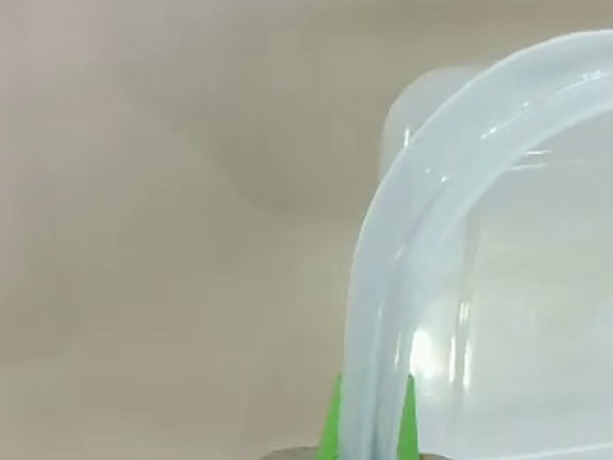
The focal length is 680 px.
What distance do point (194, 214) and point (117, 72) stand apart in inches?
2.88

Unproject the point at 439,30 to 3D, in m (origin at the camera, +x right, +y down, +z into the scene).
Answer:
(0.057, -0.087, 0.284)

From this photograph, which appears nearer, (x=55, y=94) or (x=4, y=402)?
(x=55, y=94)

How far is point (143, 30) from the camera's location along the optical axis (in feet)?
0.904

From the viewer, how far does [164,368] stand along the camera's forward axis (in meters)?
0.336

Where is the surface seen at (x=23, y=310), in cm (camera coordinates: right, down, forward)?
(-14.1, 3.9, 31.8)

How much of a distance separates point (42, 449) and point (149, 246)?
14.3cm

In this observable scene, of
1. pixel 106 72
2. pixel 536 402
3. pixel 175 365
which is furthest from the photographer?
pixel 175 365

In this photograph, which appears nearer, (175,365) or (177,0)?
(177,0)

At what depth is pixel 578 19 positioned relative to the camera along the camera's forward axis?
11.22 inches

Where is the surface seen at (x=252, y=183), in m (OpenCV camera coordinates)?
(-0.024, -0.021, 0.304)

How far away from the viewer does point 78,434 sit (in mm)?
347

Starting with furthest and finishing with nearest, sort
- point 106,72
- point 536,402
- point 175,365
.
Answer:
point 175,365 → point 106,72 → point 536,402

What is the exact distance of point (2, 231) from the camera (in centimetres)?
30.3

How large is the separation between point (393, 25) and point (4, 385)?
26.6cm

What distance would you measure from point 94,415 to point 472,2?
0.914 feet

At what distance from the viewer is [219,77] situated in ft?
0.938

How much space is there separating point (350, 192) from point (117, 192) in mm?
106

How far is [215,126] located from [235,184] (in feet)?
0.092

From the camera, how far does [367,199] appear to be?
31.0cm

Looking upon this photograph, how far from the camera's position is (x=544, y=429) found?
252 millimetres

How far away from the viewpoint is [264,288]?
32.3 cm
